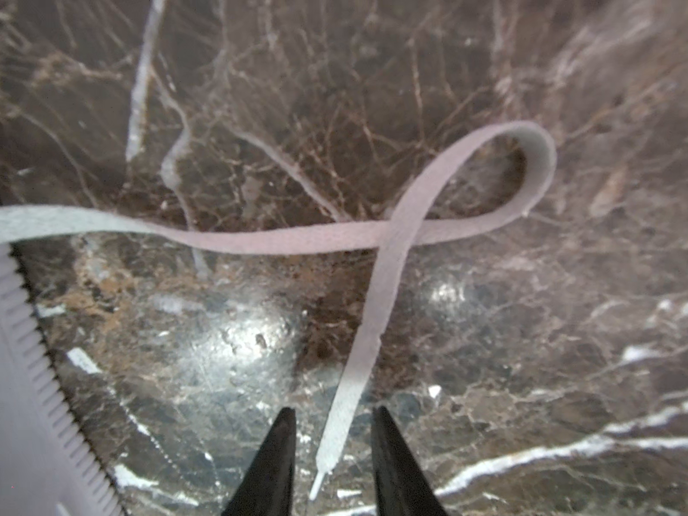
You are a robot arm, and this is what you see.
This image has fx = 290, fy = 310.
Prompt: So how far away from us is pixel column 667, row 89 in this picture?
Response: 2.8 inches.

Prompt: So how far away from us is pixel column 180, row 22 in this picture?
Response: 2.5 inches.

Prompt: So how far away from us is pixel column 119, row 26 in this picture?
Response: 2.5 inches.

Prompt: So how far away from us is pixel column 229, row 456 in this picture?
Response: 4.5 inches.

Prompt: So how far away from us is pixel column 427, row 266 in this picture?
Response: 3.4 inches.

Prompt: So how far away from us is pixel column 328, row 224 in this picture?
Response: 3.2 inches.

